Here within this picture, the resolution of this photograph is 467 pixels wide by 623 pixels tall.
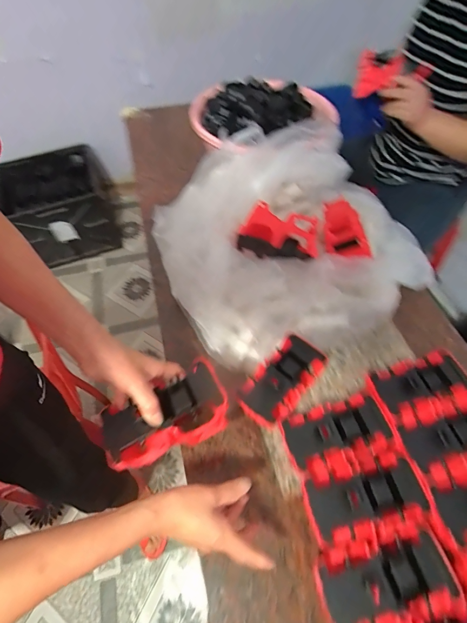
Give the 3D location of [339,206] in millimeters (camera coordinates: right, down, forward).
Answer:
(229, -228, 704)

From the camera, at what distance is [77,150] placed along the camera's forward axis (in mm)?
1547

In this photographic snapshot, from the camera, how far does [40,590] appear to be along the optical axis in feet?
0.844

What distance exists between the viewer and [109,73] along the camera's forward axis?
1.489 m

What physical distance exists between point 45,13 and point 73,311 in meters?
1.790

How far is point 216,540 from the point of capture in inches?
13.65

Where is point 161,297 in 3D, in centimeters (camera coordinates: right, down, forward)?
(-16.1, -3.1, 72.4)

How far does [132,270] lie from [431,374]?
1353 mm

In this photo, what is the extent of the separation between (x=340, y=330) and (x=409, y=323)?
162mm

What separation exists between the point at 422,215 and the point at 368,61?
593mm

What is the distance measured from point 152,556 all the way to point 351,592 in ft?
2.661

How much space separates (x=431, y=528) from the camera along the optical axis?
1.349 feet

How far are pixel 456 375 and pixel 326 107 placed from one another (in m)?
0.818

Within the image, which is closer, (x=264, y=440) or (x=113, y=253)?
(x=264, y=440)

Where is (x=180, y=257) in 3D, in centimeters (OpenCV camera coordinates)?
(-9.7, -9.8, 59.2)

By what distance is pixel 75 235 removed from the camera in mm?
1469

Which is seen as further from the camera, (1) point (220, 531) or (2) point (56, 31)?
(2) point (56, 31)

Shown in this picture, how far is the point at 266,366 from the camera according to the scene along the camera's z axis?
20.82 inches

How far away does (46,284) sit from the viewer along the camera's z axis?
1.199 ft

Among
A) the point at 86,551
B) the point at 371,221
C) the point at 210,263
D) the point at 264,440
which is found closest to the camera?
the point at 86,551

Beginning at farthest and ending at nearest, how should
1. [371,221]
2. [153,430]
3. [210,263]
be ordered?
[371,221], [210,263], [153,430]

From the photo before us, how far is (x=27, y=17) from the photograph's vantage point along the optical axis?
4.735 feet
